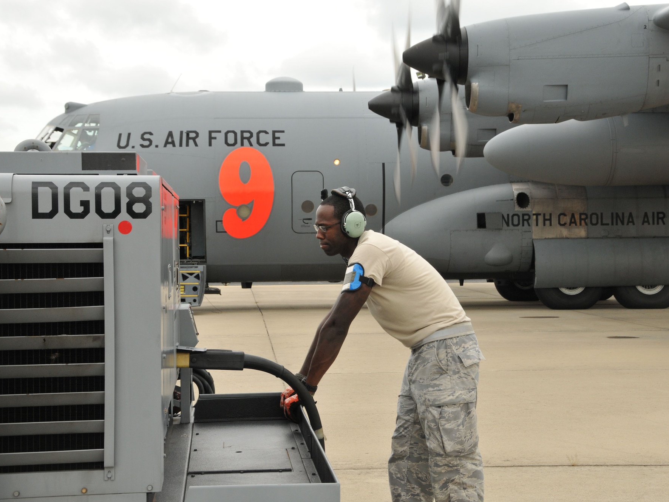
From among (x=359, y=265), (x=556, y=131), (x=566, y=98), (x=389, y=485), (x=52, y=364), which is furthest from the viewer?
(x=556, y=131)

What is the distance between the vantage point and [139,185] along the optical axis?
2.34 metres

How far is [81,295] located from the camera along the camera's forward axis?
7.64 ft

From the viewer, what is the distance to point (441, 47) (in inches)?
402

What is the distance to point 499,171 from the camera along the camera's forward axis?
48.1 ft

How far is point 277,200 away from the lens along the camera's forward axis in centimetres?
1395

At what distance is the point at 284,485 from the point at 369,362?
6.35 m

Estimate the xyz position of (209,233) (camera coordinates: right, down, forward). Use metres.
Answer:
(-2.45, -0.35, 13.90)

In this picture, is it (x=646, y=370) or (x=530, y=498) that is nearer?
(x=530, y=498)

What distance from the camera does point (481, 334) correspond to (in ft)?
35.3

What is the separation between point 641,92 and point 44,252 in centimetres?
971

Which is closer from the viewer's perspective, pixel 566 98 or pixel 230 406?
pixel 230 406

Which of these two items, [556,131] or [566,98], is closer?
[566,98]

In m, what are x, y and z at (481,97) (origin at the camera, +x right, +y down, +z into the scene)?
(2.11, -2.21, 10.16)

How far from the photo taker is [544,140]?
39.9 feet

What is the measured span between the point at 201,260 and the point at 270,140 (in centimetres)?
275

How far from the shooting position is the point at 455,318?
3.45 metres

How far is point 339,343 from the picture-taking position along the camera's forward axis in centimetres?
324

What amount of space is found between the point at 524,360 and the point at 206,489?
682cm

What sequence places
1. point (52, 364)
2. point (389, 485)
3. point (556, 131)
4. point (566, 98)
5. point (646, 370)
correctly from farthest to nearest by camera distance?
point (556, 131), point (566, 98), point (646, 370), point (389, 485), point (52, 364)

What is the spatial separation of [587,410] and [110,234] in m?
4.95

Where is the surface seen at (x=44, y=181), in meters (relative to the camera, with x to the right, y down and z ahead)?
(-0.95, -0.23, 2.31)

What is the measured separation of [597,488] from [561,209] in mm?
10333
